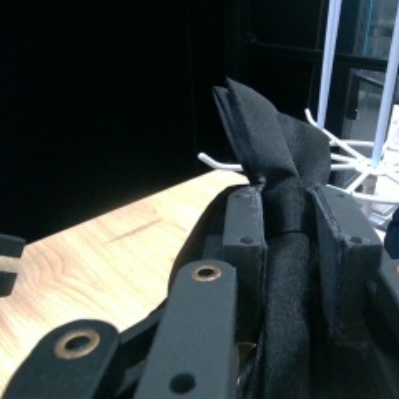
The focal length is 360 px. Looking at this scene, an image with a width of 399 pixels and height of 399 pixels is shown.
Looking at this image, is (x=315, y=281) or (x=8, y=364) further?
(x=8, y=364)

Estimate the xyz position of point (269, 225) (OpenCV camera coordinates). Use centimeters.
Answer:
(2.0, 0.7, 10.1)

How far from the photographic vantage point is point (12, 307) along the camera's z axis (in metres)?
0.421

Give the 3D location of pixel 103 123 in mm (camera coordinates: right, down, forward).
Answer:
(-303, -246, 1241)

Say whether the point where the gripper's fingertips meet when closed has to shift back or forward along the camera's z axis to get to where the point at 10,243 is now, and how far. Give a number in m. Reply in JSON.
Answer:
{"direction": "forward", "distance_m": 0.339}

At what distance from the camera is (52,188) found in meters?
1.208

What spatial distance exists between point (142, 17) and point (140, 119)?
1.069 feet

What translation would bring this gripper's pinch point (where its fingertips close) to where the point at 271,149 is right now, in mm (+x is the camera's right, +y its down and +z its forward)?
(-3, -23, 8)

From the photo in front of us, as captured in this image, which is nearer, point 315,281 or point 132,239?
point 315,281

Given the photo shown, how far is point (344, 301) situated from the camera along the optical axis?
0.072 m

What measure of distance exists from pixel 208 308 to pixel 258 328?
0.075 ft

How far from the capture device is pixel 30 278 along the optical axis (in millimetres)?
460

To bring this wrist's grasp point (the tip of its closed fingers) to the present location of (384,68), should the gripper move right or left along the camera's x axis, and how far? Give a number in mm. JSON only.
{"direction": "right", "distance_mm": 550}

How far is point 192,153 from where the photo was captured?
5.018ft

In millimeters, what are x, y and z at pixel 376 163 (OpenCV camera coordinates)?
(106, -22, 204)

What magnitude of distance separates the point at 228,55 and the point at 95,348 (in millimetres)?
1482

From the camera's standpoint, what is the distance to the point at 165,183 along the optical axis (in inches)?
59.07

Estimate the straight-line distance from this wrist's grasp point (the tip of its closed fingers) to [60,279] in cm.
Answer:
40.0

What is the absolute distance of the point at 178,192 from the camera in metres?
0.632

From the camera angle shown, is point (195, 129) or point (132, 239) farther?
point (195, 129)

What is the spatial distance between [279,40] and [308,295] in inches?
56.31

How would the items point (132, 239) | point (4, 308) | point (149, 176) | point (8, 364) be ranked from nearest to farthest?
1. point (8, 364)
2. point (4, 308)
3. point (132, 239)
4. point (149, 176)

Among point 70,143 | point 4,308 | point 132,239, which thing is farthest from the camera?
point 70,143

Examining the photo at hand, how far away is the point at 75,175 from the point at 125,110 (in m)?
0.269

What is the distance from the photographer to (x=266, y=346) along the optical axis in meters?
0.076

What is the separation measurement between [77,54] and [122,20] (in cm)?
18.1

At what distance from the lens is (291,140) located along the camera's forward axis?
134mm
